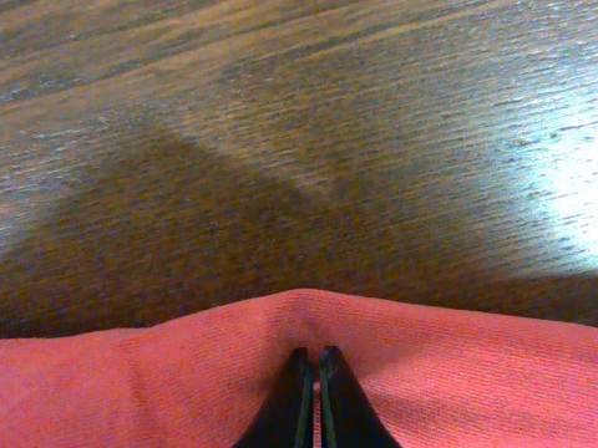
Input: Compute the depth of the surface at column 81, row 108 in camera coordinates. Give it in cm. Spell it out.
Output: Eight centimetres
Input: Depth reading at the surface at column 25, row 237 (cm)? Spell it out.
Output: Nine centimetres
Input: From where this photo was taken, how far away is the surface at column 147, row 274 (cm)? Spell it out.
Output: Nine centimetres
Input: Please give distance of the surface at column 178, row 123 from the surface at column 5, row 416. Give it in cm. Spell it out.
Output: Seven centimetres
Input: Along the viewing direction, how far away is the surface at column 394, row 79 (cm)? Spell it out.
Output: Eight centimetres
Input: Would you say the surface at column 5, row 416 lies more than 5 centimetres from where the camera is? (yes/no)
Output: Yes
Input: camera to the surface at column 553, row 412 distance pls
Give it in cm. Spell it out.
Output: Eight centimetres
